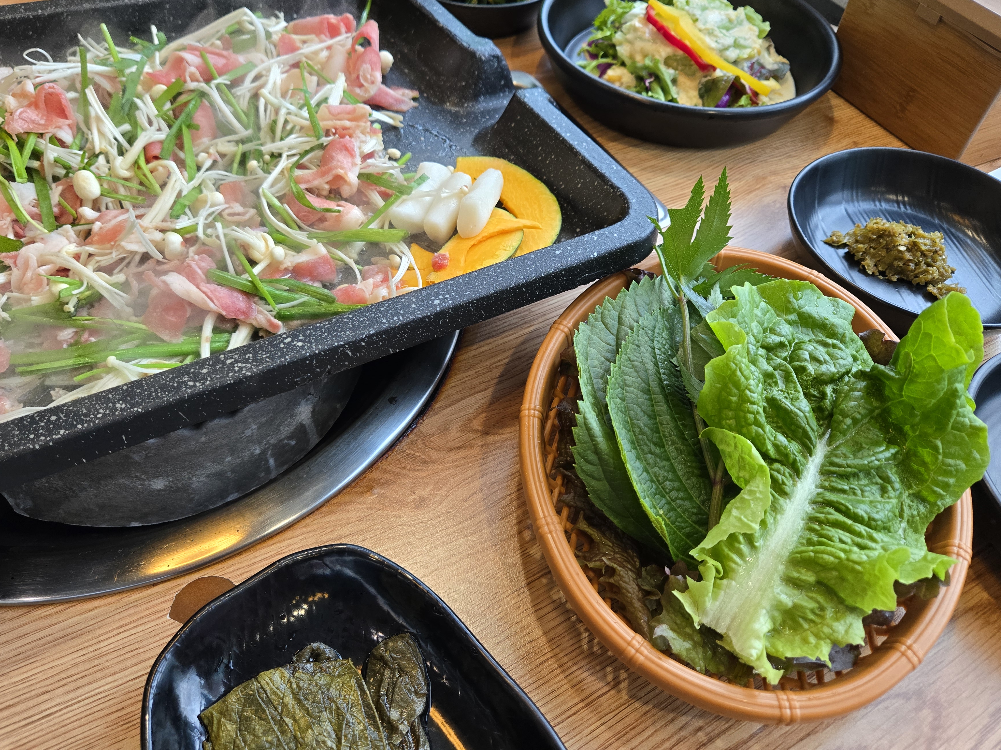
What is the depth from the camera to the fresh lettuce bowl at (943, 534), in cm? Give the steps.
Edge pixels: (744, 247), (744, 719)
True size across the line of sight ≈ 19.2 cm
Size in pixels = 719 - 247 = 472 px
Focal length ≈ 760 px
Depth = focal length · true size / size in pixels = 760 · 19.2 / 472 = 30.9 cm
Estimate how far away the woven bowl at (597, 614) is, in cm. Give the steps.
Edge pixels: (745, 247), (745, 718)
True size across the line of sight ≈ 19.1 cm
Size in pixels = 718 - 247 = 471 px
Depth = focal length · true size / size in pixels = 760 · 19.1 / 471 = 30.8 cm
